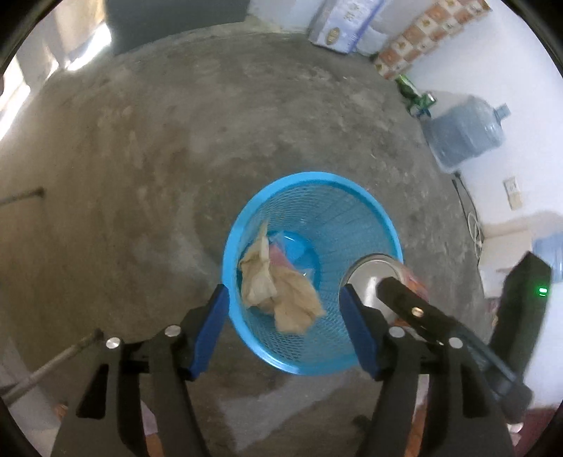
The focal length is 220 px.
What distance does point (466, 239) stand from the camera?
0.78 m

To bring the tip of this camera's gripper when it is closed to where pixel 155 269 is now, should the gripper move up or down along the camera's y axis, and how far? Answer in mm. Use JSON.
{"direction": "down", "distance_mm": 35}

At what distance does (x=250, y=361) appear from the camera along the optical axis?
0.37 metres

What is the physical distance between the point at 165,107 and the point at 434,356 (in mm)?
628

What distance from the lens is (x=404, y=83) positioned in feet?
2.72

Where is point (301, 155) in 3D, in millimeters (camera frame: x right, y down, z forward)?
(46, -195, 519)

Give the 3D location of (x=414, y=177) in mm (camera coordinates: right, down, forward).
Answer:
(496, -208, 684)

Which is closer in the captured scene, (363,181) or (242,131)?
(242,131)

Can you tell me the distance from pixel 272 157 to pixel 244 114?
0.481 ft

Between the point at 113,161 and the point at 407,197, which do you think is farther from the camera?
the point at 407,197

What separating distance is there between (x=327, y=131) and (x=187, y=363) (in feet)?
2.11

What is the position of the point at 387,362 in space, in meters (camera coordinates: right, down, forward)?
(0.037, 0.047, 0.060)

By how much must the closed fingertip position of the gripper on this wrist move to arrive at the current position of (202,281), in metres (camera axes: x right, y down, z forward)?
(-0.151, 0.058, 0.245)

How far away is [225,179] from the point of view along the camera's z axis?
1.423ft

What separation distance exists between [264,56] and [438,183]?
88.7 centimetres

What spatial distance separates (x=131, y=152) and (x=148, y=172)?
0.08 meters

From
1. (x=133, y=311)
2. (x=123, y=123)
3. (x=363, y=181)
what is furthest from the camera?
(x=363, y=181)

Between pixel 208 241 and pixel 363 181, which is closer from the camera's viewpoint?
pixel 208 241

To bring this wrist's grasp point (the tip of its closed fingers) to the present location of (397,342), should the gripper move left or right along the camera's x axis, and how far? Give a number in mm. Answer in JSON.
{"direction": "right", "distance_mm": 45}

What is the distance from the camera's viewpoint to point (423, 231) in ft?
2.08

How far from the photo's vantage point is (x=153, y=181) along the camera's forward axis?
1.246 feet

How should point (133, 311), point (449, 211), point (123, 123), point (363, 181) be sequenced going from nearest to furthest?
point (133, 311), point (123, 123), point (363, 181), point (449, 211)

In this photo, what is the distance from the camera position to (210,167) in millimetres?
429

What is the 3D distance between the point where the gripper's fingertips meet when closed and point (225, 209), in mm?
320

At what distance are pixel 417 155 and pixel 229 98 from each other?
0.76 meters

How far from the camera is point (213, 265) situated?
1.277 feet

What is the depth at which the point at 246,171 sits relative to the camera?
0.45m
